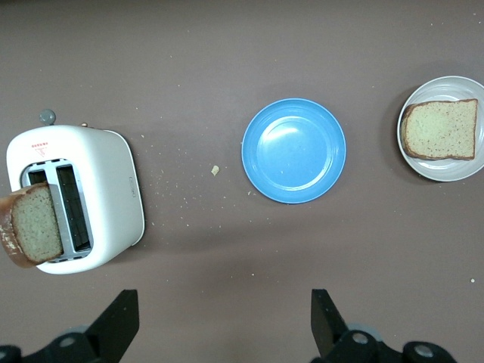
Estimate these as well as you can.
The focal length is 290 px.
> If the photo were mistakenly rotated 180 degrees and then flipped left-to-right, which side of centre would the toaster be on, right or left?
left
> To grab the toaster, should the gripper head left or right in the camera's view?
left
